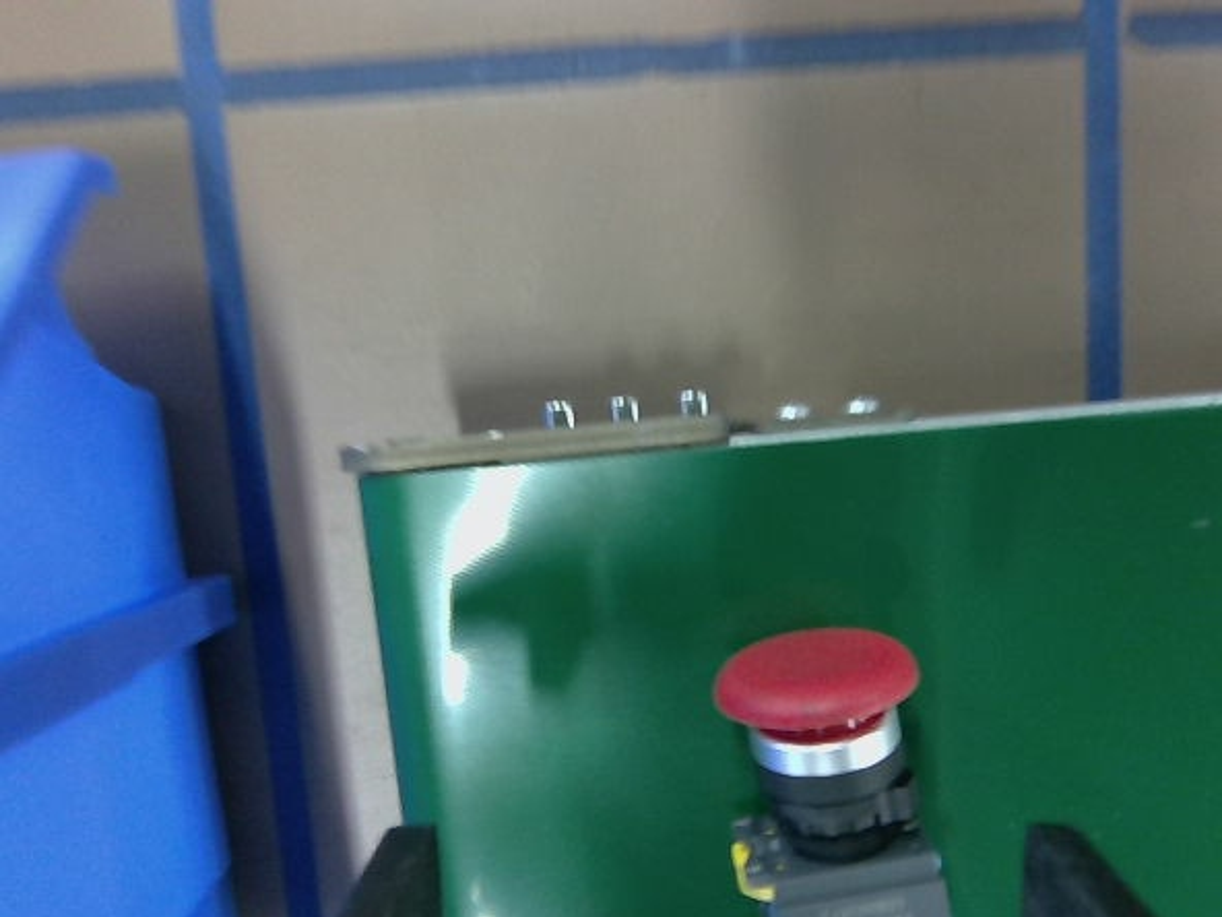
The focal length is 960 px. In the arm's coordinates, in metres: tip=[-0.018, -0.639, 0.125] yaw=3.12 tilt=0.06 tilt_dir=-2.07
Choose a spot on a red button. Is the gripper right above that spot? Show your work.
Red button: at (828, 680)
Spot straight below the gripper: (718, 749)
Error right in the picture ≈ 0.023 m
Error up in the picture ≈ 0.017 m
Picture right, in the arm's axes = (cos(yaw), sin(yaw)) = (cos(3.12), sin(3.12)) = (-1.000, 0.022)
Picture up, in the arm's axes = (-sin(yaw), cos(yaw)) = (-0.022, -1.000)
Move = error right · picture right + error up · picture up = 0.023 · (-1.000, 0.022) + 0.017 · (-0.022, -1.000) = (-0.023, -0.016) m
New position = tip + move = (-0.018, -0.639) + (-0.023, -0.016) = (-0.041, -0.655) m
Distance to move = √((-0.023)² + (-0.016)²) = 0.028 m
Lined up (within 0.02 m)? 0.028 ≥ 0.02, so no
